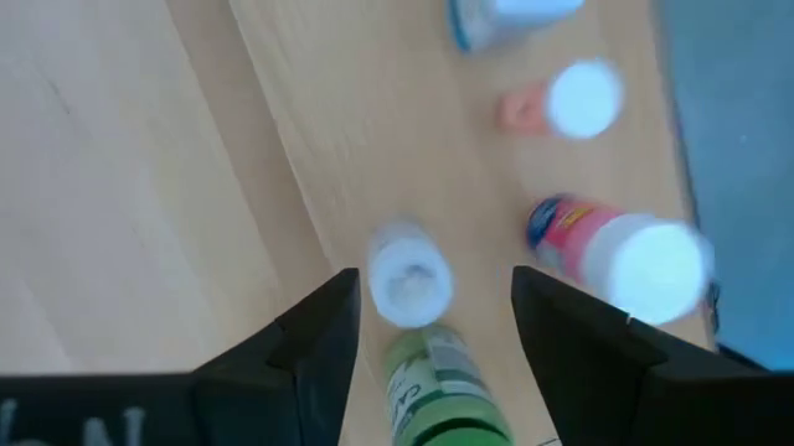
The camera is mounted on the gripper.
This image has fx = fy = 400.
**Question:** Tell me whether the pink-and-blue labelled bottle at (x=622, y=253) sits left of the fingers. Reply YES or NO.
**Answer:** NO

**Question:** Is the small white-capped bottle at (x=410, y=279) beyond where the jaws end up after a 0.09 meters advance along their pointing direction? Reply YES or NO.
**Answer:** NO

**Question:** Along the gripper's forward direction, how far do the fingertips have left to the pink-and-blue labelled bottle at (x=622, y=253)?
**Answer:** ~0.031 meters

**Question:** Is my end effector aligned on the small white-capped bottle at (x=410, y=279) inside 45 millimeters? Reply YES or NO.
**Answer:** YES

